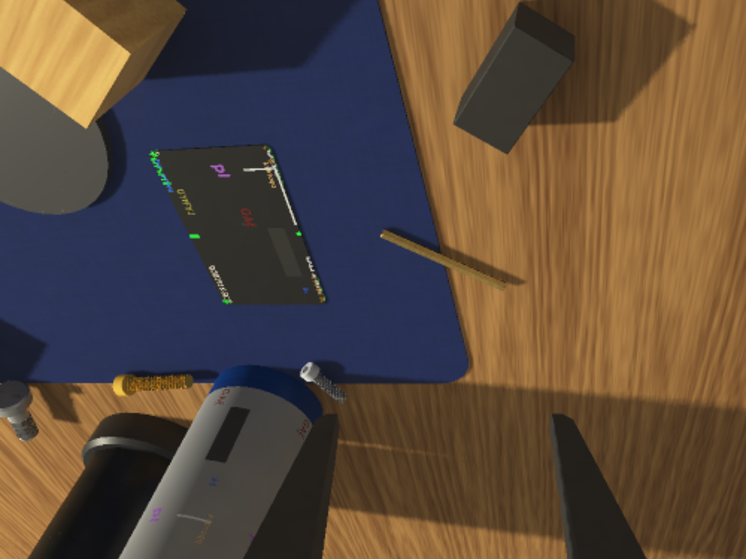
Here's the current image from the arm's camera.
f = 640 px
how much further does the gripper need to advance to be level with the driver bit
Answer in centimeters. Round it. 14 cm
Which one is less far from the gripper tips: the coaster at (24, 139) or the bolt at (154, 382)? the coaster
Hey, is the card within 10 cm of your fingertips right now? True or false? false
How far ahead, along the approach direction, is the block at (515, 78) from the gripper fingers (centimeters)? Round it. 12 cm
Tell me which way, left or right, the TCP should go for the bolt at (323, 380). left
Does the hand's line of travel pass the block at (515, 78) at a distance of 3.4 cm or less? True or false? true
